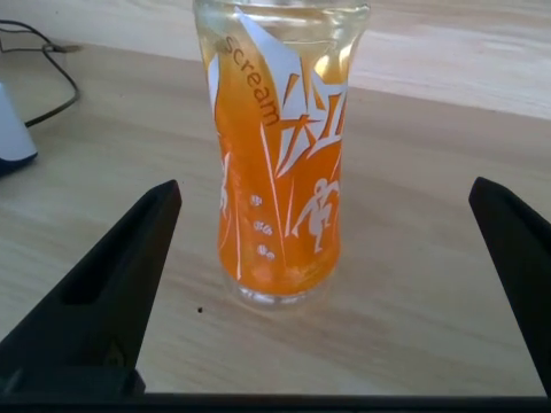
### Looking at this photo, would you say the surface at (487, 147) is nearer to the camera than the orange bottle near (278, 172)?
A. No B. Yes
A

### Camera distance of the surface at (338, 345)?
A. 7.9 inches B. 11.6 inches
A

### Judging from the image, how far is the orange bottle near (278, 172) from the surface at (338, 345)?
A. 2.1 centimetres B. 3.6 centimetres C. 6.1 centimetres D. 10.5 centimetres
D

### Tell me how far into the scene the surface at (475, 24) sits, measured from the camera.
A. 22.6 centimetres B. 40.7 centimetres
B

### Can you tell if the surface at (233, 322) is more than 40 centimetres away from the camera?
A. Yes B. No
B

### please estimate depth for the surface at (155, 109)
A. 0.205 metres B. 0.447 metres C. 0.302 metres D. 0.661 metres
B

